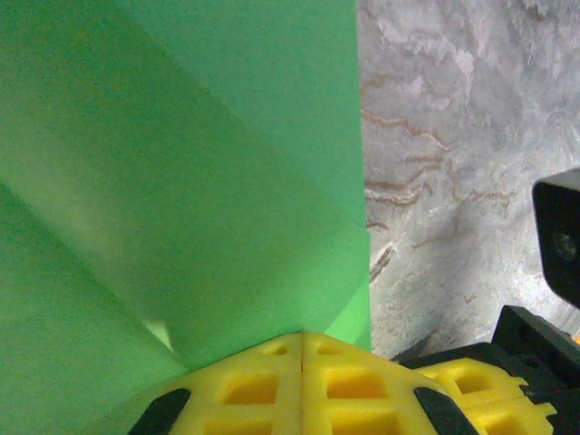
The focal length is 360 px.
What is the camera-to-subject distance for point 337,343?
82 millimetres

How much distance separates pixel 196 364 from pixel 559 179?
0.115 meters

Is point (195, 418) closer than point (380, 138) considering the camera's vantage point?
Yes

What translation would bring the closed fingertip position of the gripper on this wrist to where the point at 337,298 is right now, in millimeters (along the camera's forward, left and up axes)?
(4, -10, 13)

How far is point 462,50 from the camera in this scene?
110 millimetres

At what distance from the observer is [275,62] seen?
67mm

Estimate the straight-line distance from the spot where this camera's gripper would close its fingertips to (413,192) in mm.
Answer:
60

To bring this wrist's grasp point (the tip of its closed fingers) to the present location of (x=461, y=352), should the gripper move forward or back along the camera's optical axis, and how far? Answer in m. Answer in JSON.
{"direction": "forward", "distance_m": 0.032}

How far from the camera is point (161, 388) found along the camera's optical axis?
6.8 centimetres

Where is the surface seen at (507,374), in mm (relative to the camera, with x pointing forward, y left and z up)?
(111, -68, -50)

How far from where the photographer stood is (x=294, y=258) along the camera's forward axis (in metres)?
0.082

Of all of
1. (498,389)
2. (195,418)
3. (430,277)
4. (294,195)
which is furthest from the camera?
(430,277)

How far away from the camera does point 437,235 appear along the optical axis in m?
0.131

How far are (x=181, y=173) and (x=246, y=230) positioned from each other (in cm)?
1.8

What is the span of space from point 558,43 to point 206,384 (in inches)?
7.97

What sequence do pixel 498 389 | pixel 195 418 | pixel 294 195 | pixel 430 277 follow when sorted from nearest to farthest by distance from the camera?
pixel 195 418
pixel 294 195
pixel 498 389
pixel 430 277

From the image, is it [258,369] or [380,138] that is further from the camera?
[380,138]

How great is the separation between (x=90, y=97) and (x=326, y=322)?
7.5cm

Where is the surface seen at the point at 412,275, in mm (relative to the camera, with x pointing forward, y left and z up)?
(126, -42, -20)

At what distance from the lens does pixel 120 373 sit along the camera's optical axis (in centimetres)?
6.2

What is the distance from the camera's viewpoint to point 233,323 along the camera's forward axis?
0.075m

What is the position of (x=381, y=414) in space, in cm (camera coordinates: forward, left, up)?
(5.8, -1.4, -3.2)

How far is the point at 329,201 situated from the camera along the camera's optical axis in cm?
8.6

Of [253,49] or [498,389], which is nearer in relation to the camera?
[253,49]

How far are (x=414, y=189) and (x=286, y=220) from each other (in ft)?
0.177

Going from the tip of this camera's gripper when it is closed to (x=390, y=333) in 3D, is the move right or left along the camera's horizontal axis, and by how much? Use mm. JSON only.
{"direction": "right", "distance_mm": 33}

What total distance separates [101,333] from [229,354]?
28mm
